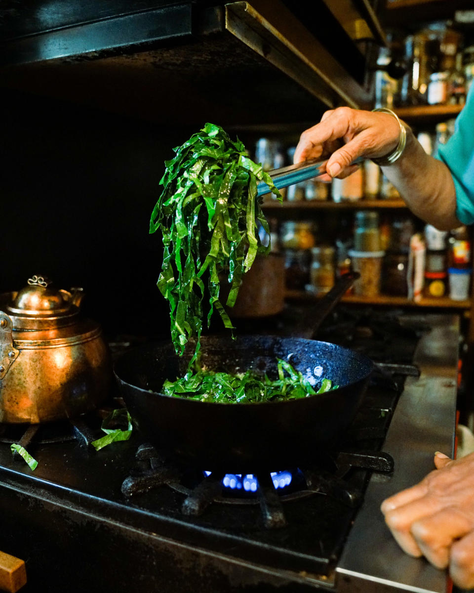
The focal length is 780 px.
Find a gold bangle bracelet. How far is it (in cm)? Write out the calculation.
Position in the image: (399, 145)
Edges: (391, 164), (394, 112)
Span in pixels = √((394 − 391)² + (164 − 112)²) = 52 px
Physical span ≈ 7.5 cm
Depth = focal length × physical span ÷ span in pixels = 780 × 7.5 ÷ 52 = 112.5 cm
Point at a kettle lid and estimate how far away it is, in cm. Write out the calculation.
Position in the image: (42, 305)
Edges: (6, 306), (78, 304)
Span in pixels = √((78 − 6)² + (306 − 304)²) = 72 px
Physical span ≈ 8.5 cm
Depth = focal length × physical span ÷ span in pixels = 780 × 8.5 ÷ 72 = 92.1 cm
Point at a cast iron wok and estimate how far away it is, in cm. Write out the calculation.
Position in the image: (245, 421)
Edges: (128, 409), (362, 393)
Span in pixels = √((362 − 128)² + (409 − 393)²) = 235 px
Physical span ≈ 23.5 cm
Depth = focal length × physical span ÷ span in pixels = 780 × 23.5 ÷ 235 = 78.0 cm
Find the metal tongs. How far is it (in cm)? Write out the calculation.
Position in the image: (296, 174)
Edges: (256, 187), (361, 157)
Span in pixels = √((361 − 256)² + (187 − 157)²) = 109 px
Physical span ≈ 12.9 cm
Depth = focal length × physical span ÷ span in pixels = 780 × 12.9 ÷ 109 = 92.3 cm
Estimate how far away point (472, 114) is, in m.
1.161
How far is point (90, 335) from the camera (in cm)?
94.0
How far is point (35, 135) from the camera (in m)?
1.080
